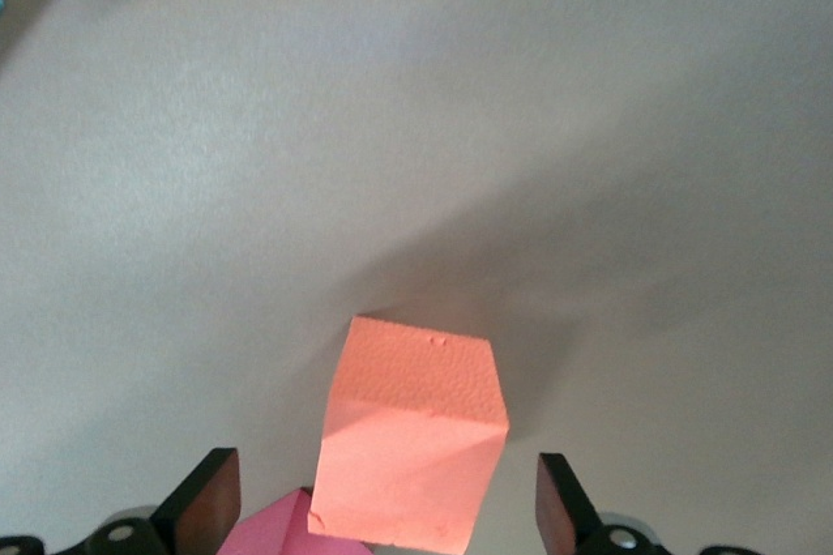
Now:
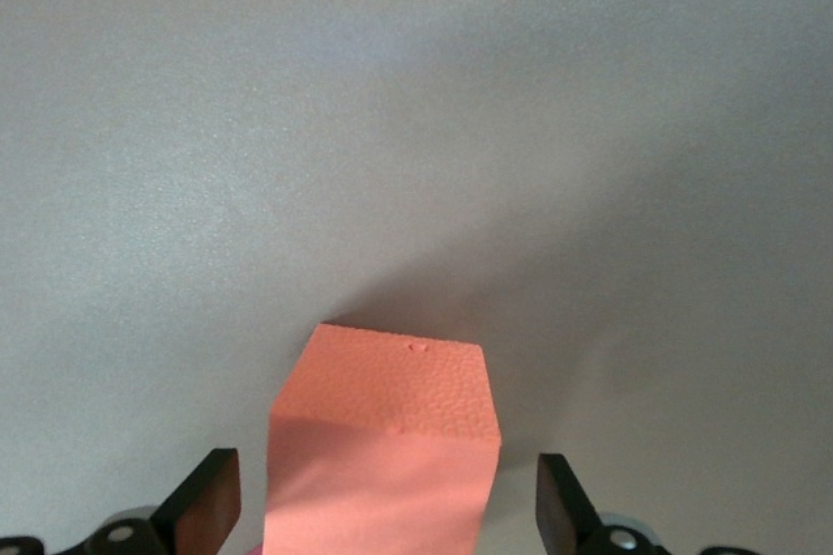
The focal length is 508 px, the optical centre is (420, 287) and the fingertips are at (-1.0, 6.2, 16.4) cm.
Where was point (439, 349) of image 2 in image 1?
[455, 343]
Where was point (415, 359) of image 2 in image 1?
[437, 352]
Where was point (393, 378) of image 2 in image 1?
[421, 369]
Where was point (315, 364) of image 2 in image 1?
[357, 355]
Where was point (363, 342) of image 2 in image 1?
[393, 335]
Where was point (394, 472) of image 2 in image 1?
[422, 446]
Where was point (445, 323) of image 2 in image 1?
[459, 317]
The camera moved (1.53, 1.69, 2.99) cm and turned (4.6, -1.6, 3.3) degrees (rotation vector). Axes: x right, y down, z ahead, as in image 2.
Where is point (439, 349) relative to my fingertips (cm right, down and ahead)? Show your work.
Match in image 1: (455, 343)
Lens distortion: small
Corrected for the turn = (455, 343) rotated by (-4.6, 1.6, -3.3) degrees = (474, 382)
Parallax in x = 474 - 439 = 35 px
Pixels from centre = 474 - 420 = 54 px
Depth = (focal length * move right - pixels from centre * move ahead) / parallax = (508 * 1.53 - 54 * 2.99) / 35 = (777.24 - 161.46) / 35 = 615.78 / 35 = 17.6 cm
Right of the camera = (x - centre x) * depth / focal length = (439 - 420) * 17.6 / 508 = 0.7 cm
Down from the camera = (y - centre y) * depth / focal length = (349 - 287) * 17.6 / 508 = 2.1 cm
From the fingertips = (right, down, depth) - fingertips = (0.7, 2.1, 17.6) - (-1.0, 6.2, 16.4) = (1.7, -4.1, 1.2) cm
Would closing now pinch that exact spot? no
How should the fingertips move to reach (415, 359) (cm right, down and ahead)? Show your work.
Match in image 1: (437, 352)
Lens distortion: small
Corrected for the turn = (437, 352) rotated by (-4.6, 1.6, -3.3) degrees = (457, 393)
Parallax in x = 457 - 415 = 42 px
Pixels from centre = 457 - 420 = 37 px
Depth = (focal length * move right - pixels from centre * move ahead) / parallax = (508 * 1.53 - 37 * 2.99) / 42 = (777.24 - 110.63) / 42 = 666.61 / 42 = 15.9 cm
Right of the camera = (x - centre x) * depth / focal length = (415 - 420) * 15.9 / 508 = -0.2 cm
Down from the camera = (y - centre y) * depth / focal length = (359 - 287) * 15.9 / 508 = 2.3 cm
From the fingertips = (right, down, depth) - fingertips = (-0.2, 2.3, 15.9) - (-1.0, 6.2, 16.4) = (0.8, -3.9, -0.5) cm
Would closing now pinch that exact spot? no
